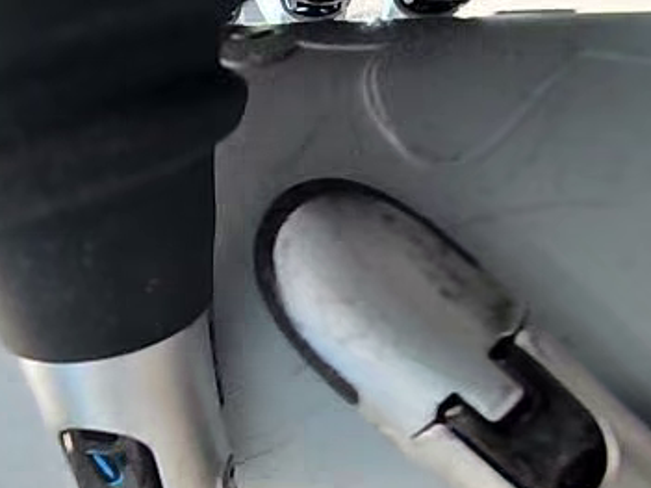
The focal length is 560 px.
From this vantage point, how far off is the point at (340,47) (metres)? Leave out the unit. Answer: 0.093
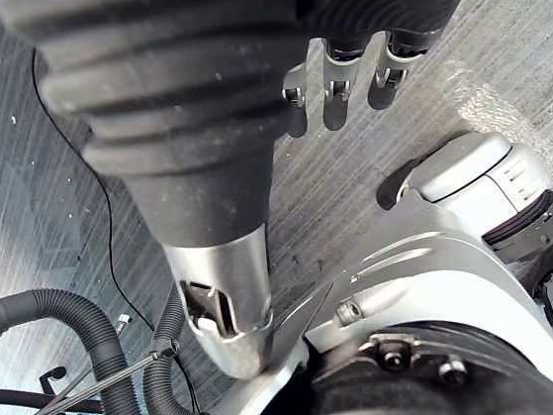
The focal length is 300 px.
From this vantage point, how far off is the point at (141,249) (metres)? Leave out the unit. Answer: 0.898
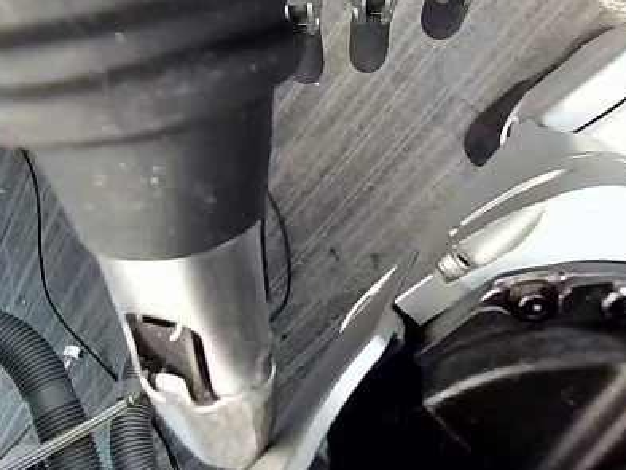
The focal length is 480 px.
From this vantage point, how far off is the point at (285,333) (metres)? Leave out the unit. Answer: 0.777
